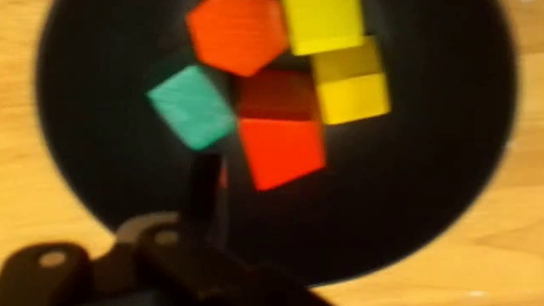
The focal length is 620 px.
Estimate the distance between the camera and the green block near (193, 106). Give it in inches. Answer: 10.1
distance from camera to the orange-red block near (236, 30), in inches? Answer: 9.5
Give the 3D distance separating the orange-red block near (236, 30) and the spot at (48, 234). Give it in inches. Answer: 7.2
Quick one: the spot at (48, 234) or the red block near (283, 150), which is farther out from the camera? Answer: spot at (48, 234)
